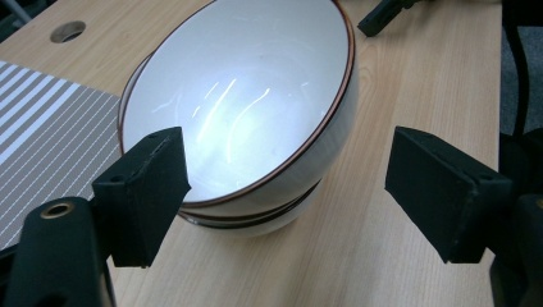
### Along the viewing direction, how far away is pixel (202, 51)?
(a) 357 millimeters
(b) 42 millimeters
(c) 86 millimeters
(d) 175 millimeters
d

### Find the distance between pixel (525, 134) and the camera.
(a) 328 millimeters
(b) 172 millimeters
(c) 90 millimeters
a

### What distance separates pixel (104, 95) from pixel (202, 51)?
(a) 85 millimeters
(b) 186 millimeters
b

### So how far is pixel (74, 182) from pixel (213, 65)?
(a) 62 millimeters
(b) 104 millimeters
(c) 173 millimeters
c

### In this picture, how far from the camera is pixel (74, 182)?
(a) 245 millimeters
(b) 87 millimeters
(c) 146 millimeters
a

